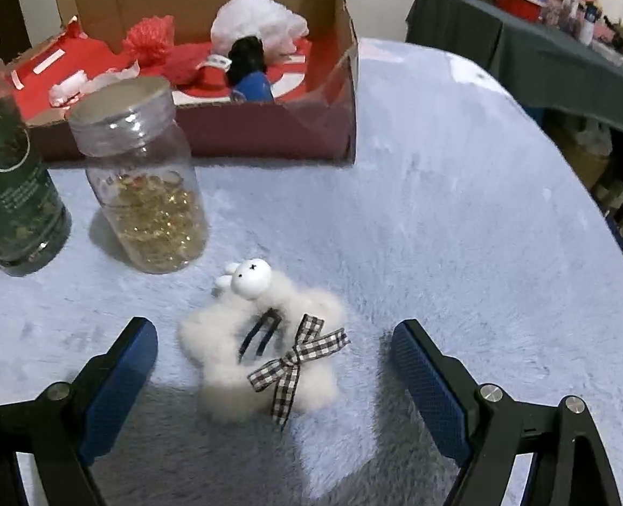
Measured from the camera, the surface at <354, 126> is 16.4 centimetres away.
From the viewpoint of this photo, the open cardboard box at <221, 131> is 16.7 centimetres away.
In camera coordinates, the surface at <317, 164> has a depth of 18.8 centimetres.
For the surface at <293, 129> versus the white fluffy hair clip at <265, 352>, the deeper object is the surface at <293, 129>.
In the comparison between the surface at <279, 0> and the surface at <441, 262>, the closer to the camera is the surface at <441, 262>.
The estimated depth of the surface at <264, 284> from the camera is 11.9 centimetres.
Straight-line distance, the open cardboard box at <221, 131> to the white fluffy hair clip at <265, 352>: 12.0 centimetres.
